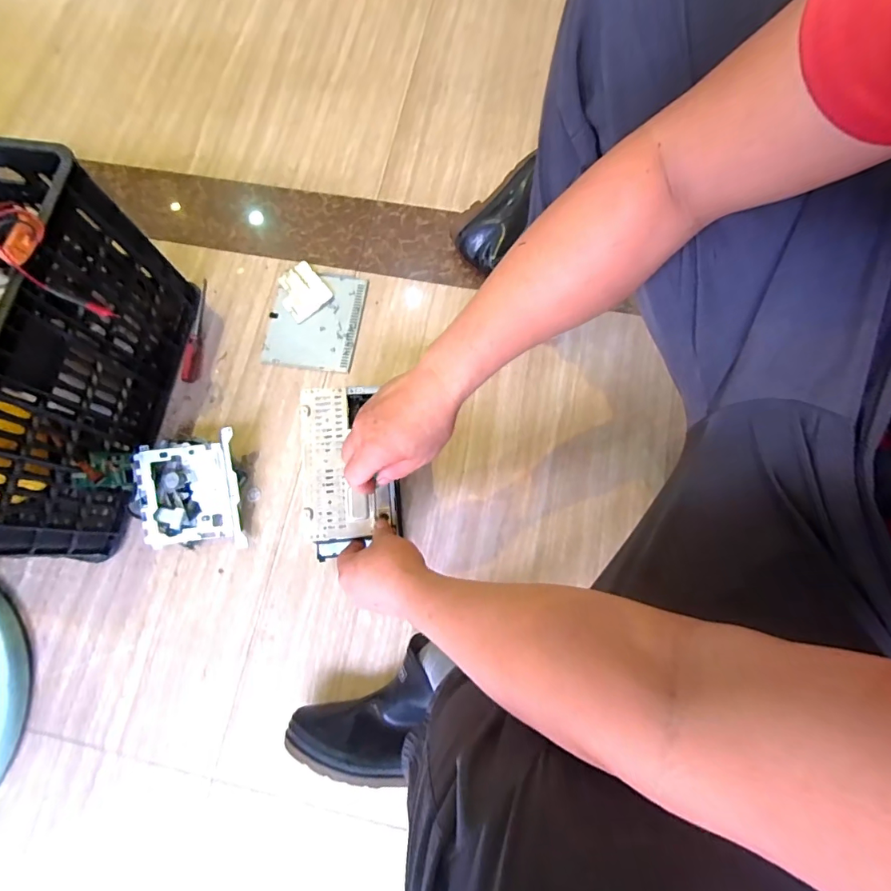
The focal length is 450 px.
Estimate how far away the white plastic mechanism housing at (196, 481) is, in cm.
67.5
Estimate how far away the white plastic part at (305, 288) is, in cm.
78.2
